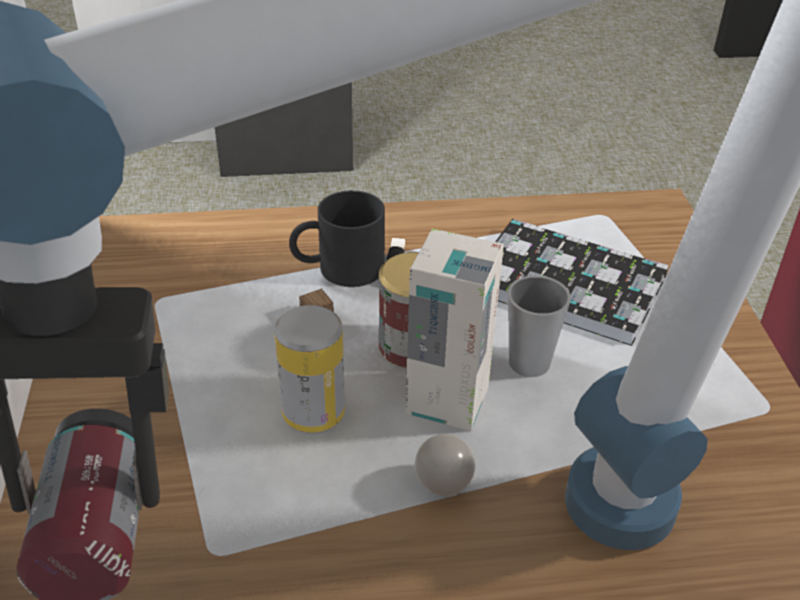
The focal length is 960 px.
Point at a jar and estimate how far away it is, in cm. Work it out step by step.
Pixel: (83, 511)
Endpoints: (34, 498), (138, 513)
Span in pixels = sqrt((138 - 34)^2 + (513 - 498)^2) = 105 px
Real span: about 6.1 cm
Distance from the camera = focal length * real span / span in pixels = 960 * 6.1 / 105 = 55.8 cm
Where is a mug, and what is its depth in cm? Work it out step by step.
Pixel: (347, 246)
Endpoints: (337, 192), (337, 284)
Span in pixels = 284 - 192 = 92 px
Real span: about 11.2 cm
Distance from the camera = focal length * real span / span in pixels = 960 * 11.2 / 92 = 116.9 cm
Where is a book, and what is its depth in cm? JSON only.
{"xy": [589, 276], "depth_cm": 115.3}
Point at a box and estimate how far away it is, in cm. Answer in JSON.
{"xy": [451, 327], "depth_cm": 90.6}
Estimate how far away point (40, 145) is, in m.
0.407
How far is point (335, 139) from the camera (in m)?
2.979
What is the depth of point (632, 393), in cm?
80.5
